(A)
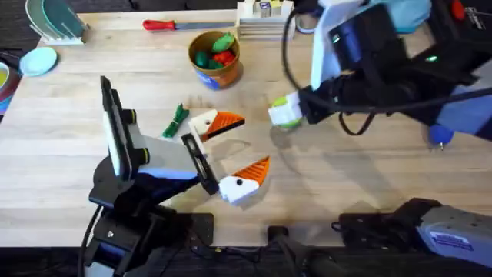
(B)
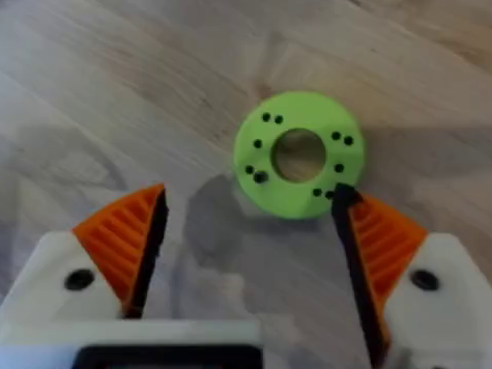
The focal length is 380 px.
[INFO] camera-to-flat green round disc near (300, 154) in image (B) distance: 27.1 cm.
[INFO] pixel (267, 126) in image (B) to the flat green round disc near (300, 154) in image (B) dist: 3.4 cm.
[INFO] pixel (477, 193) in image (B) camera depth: 25.6 cm.
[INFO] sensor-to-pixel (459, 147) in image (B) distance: 25.5 cm.
